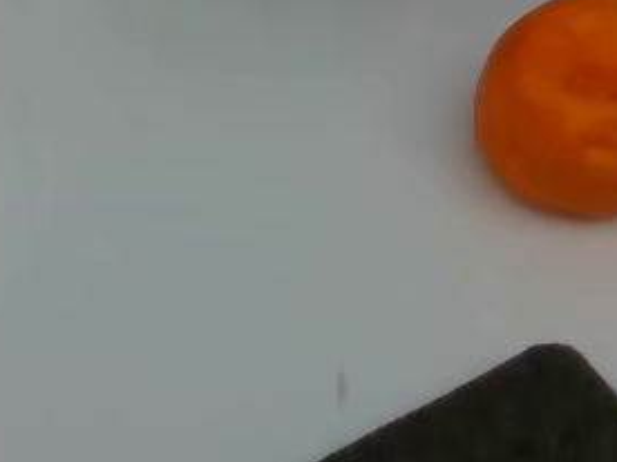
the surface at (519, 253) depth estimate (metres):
0.455
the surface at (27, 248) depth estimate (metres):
0.438
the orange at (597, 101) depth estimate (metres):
0.434
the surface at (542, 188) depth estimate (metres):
0.446
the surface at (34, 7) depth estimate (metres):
0.500
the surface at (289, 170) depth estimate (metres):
0.466
